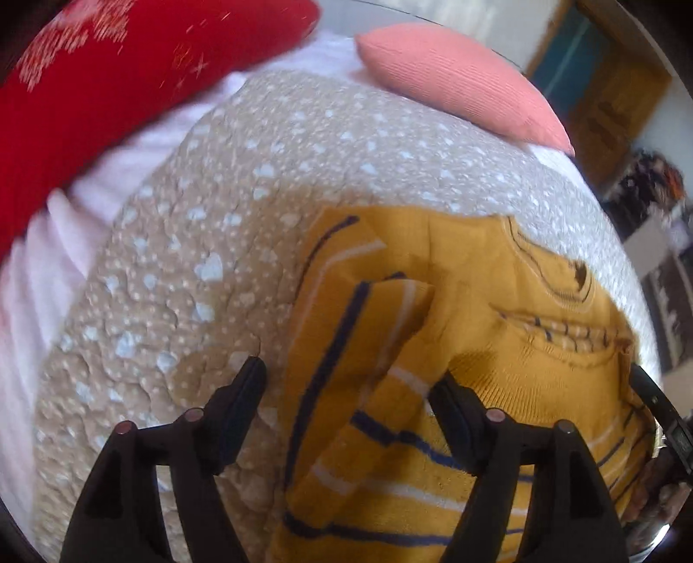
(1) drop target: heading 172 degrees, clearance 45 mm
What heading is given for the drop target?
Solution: 172 degrees
(2) What's the depth to the pink pillow located at column 451, row 78 (cm)?
Solution: 27.8
(3) Under 5cm from the camera, the surface at column 363, row 302?
Solution: Nope
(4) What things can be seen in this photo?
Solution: A striped mustard sweater on a patterned bedspread, a red pillow, a pink pillow, a wooden door and black gripper fingers.
(5) Which is nearer in depth, the spotted beige bedspread located at column 225, row 217 or the surface at column 447, row 298?
Solution: surface at column 447, row 298
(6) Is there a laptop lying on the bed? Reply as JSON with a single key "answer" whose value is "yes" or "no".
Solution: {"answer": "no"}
(7) How far does the camera sit from the small mustard-yellow sweater located at column 477, row 329 (cm)?
Solution: 10.5
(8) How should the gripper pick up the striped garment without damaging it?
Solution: Pinch a fold gently and lift slowly.
